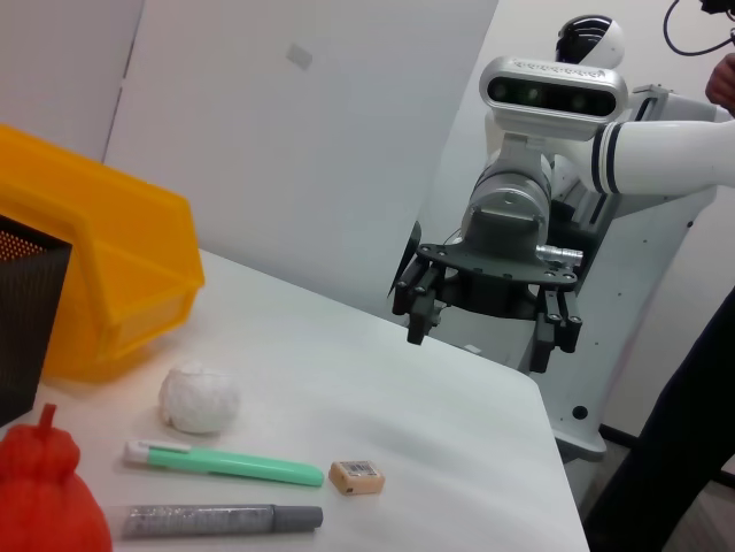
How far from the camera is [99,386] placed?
1.593ft

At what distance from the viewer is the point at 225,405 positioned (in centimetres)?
45.8

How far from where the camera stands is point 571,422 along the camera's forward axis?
2.221 m

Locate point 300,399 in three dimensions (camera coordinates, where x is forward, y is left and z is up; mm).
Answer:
(570, 49, -98)

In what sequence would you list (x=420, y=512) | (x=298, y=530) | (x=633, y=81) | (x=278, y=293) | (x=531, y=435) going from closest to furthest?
(x=298, y=530), (x=420, y=512), (x=531, y=435), (x=278, y=293), (x=633, y=81)

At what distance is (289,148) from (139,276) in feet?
1.145

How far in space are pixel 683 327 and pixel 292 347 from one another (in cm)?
237.6

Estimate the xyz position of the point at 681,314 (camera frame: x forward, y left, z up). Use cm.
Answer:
(265.1, -120.7, -13.3)

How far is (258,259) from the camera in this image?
90.2cm

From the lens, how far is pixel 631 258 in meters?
2.073

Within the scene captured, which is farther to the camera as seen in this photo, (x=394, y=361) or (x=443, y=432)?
(x=394, y=361)

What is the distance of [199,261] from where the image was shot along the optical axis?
1.867ft

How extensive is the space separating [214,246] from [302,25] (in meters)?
0.292

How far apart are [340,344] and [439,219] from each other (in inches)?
67.89

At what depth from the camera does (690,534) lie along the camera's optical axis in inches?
89.66

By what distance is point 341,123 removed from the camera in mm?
853

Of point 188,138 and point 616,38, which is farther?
point 616,38
